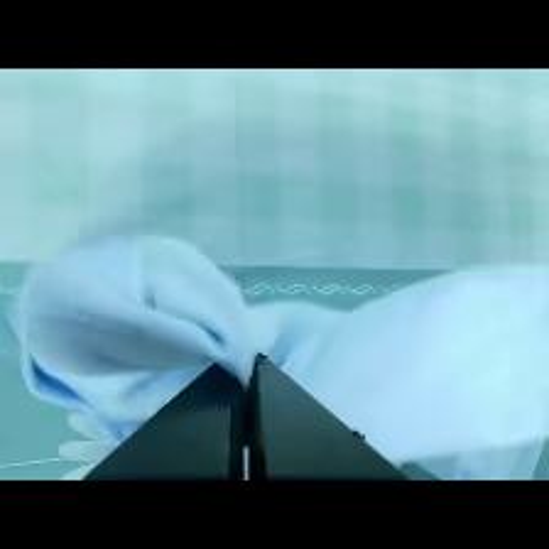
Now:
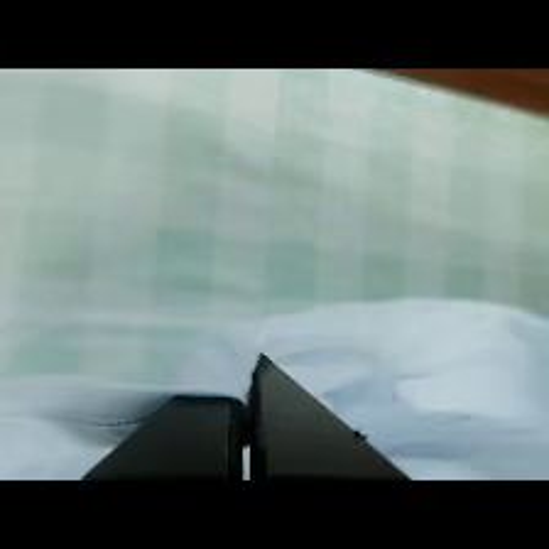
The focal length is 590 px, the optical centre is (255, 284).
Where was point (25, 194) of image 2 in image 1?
out of view
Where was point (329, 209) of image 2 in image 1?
out of view
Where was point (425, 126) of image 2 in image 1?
out of view
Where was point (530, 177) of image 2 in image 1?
out of view
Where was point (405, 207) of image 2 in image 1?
out of view
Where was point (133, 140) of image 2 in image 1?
out of view
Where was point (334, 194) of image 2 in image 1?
out of view
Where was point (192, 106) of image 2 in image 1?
out of view
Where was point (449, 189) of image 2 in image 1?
out of view
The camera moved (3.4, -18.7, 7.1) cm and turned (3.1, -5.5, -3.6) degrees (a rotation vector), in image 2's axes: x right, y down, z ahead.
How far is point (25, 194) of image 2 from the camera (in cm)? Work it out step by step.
Match in image 1: out of view, so can't triangulate
Depth by eye ≈ 34.9 cm
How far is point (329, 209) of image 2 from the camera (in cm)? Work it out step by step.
Match in image 1: out of view, so can't triangulate
Depth by eye ≈ 42.4 cm
